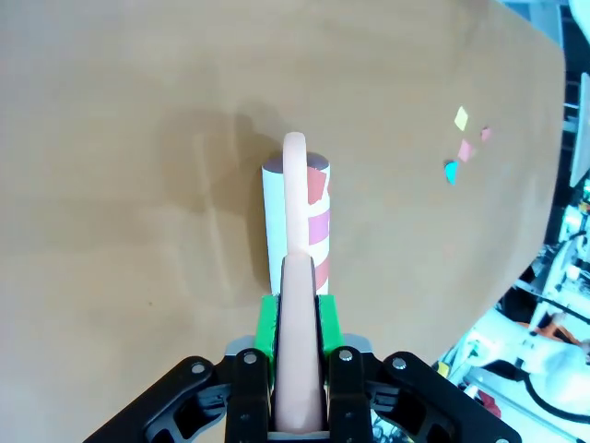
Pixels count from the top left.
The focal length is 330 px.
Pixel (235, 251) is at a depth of 232 millimeters.
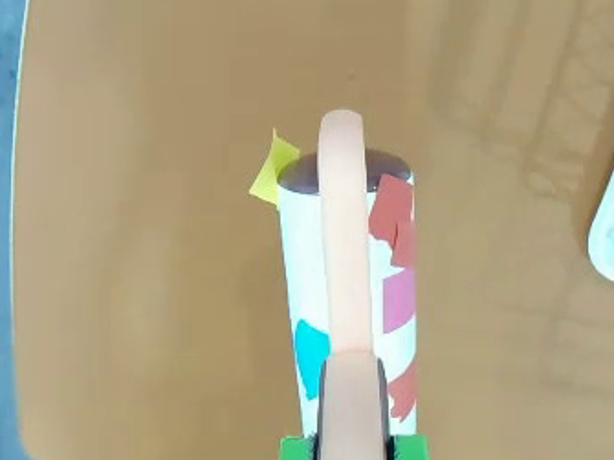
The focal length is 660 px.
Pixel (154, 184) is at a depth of 398 millimeters.
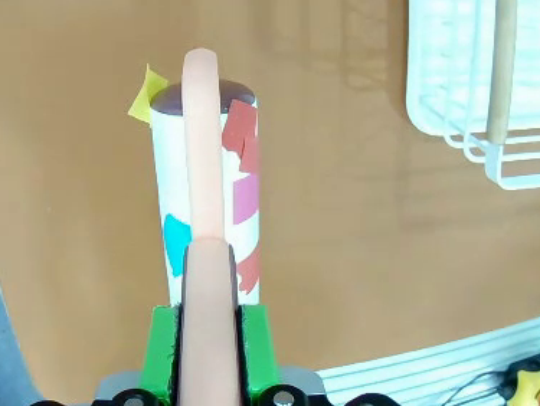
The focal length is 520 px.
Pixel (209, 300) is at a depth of 136 millimeters.
